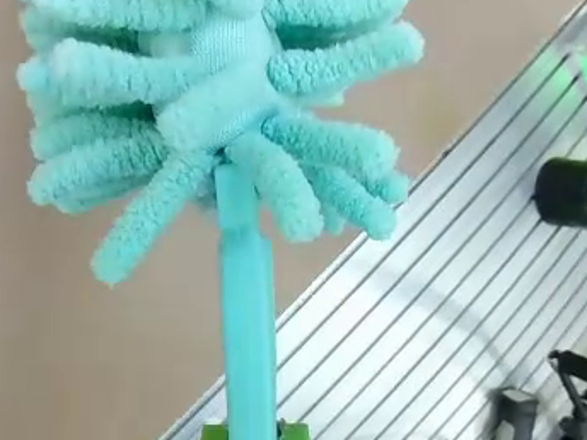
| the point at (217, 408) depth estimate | 551 mm |
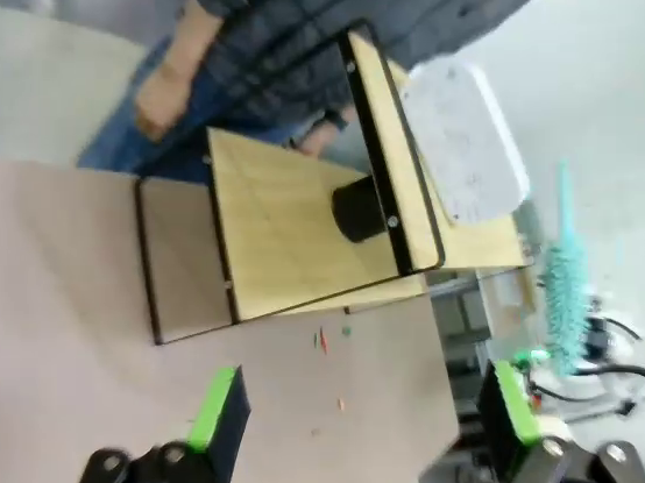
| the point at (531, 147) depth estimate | 3534 mm |
